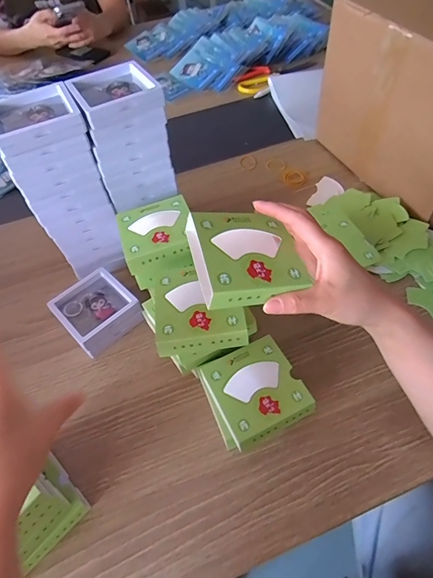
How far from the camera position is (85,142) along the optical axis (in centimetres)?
40.7

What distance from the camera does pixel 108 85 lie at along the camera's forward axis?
17.19 inches

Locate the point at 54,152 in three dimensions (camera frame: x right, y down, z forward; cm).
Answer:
(-17.4, -14.6, 39.9)

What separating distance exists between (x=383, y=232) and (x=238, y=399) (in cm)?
33.3

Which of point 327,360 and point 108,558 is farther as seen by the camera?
point 327,360

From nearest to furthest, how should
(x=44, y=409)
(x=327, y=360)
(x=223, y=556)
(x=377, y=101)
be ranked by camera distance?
(x=44, y=409), (x=223, y=556), (x=327, y=360), (x=377, y=101)

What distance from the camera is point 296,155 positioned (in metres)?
0.720

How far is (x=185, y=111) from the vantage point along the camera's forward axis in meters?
0.883

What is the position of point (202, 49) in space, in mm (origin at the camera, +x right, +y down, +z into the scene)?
(-34, -607, 945)

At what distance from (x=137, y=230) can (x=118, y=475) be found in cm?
27.3

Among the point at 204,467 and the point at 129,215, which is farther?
the point at 129,215

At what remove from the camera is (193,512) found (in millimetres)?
372

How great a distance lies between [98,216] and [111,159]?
0.083m

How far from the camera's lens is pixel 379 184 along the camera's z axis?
0.616m

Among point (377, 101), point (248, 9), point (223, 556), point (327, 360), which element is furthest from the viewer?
point (248, 9)

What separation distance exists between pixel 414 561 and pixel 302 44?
3.563 feet

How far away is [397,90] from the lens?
49.6 centimetres

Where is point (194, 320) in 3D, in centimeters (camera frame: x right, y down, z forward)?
(-2.1, 3.1, 36.8)

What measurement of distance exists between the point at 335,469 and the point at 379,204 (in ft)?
1.275

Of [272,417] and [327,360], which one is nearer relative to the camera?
[272,417]

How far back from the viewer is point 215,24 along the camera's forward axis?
103.9 cm

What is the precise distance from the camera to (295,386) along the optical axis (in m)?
0.393

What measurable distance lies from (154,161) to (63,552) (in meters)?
0.428
